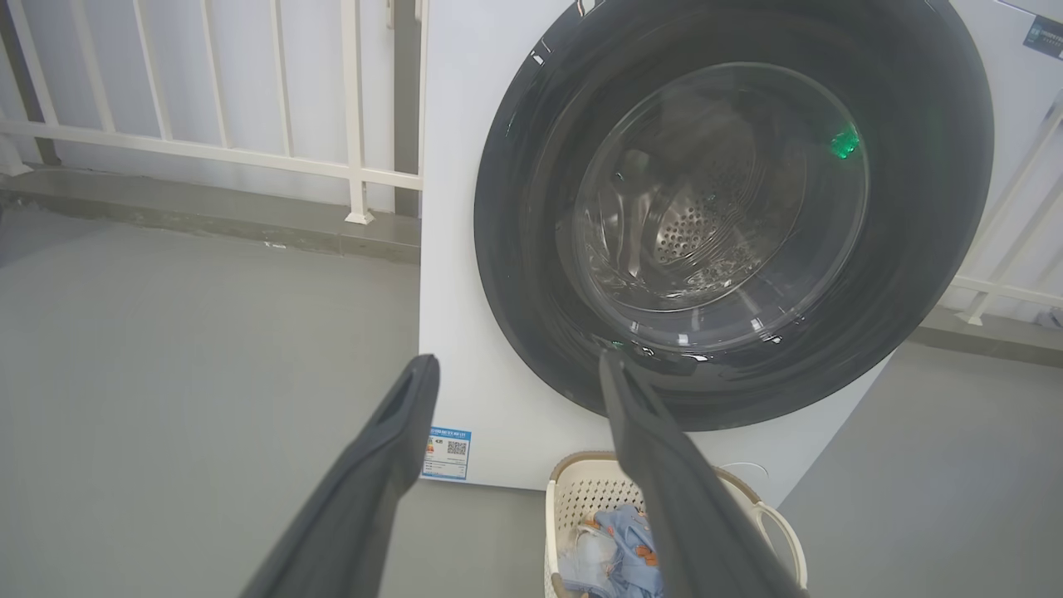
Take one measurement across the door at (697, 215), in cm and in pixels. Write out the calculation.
Actual span ~ 45.5 cm
Opposite edges: (472, 215), (980, 215)
Span in pixels = 980 - 472 = 508 px
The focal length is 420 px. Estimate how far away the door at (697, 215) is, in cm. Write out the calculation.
Depth = focal length * actual span / span in pixels = 420 * 45.5 / 508 = 37.6 cm
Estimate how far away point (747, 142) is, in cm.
39.7
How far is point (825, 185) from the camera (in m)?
0.41
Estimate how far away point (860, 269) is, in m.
0.41
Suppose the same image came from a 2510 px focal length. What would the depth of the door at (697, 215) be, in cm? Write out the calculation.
Depth = focal length * actual span / span in pixels = 2510 * 45.5 / 508 = 224.8 cm
